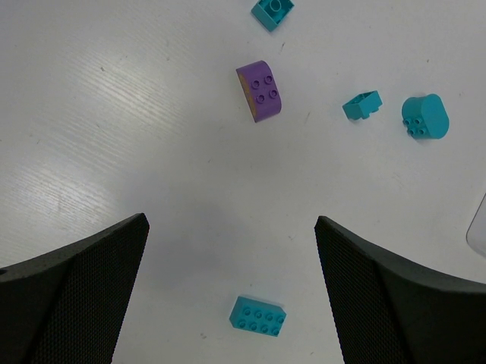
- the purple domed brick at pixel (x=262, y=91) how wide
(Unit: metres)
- About 0.034 metres
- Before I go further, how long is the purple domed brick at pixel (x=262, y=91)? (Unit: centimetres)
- About 5.9 centimetres
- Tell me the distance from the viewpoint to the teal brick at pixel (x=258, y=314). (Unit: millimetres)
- About 355 millimetres
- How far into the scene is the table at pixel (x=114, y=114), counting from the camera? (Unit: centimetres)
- About 29.4 centimetres
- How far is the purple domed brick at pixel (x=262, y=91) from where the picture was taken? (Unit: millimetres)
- About 319 millimetres
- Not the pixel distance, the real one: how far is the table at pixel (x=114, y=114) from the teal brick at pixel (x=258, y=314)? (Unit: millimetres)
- About 276 millimetres
